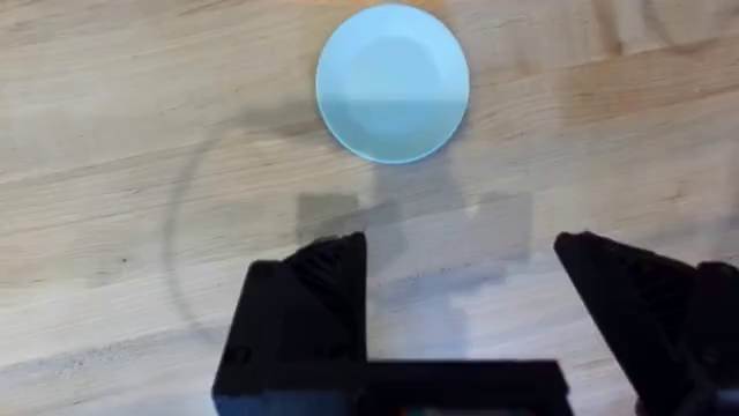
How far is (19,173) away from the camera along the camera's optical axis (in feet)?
1.026

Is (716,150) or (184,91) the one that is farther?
(716,150)

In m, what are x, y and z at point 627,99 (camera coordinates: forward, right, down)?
(0.333, 0.207, -0.089)

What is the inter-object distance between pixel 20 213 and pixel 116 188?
7.4 cm

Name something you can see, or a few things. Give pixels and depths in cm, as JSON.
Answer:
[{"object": "wooden table", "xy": [103, 139], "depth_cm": 31.3}, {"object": "pale sky-blue plate", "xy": [393, 83], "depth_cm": 31.7}]

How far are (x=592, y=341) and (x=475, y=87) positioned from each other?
0.779ft

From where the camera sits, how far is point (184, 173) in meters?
0.320

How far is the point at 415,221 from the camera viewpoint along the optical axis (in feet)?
1.104

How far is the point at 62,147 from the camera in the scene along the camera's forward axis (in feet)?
1.024

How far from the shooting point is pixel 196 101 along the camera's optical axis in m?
0.314

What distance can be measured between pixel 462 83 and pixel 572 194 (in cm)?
12.8

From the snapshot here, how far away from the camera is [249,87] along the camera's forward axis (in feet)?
1.032

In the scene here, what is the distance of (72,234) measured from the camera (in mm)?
321

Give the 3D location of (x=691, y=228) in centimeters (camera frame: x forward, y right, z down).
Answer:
(35.2, 27.2, 1.3)

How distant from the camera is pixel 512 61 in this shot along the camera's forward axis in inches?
12.75

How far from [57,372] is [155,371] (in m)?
0.076

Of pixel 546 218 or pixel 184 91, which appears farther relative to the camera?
pixel 546 218

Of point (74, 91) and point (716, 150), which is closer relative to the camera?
point (74, 91)
